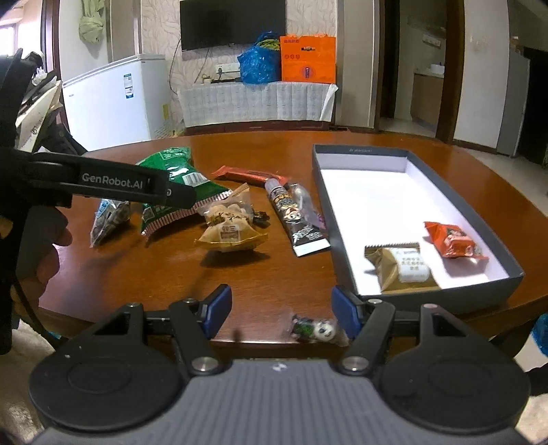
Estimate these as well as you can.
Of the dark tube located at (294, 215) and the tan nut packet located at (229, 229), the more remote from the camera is the dark tube.
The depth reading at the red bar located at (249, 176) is 36.5 cm.
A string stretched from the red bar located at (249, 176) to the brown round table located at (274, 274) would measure 19.2 cm.
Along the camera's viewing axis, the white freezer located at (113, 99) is 143.3 cm out.
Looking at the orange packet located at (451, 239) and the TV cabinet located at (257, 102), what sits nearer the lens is the orange packet.
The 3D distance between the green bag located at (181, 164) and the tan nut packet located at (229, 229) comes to 11.7 cm.
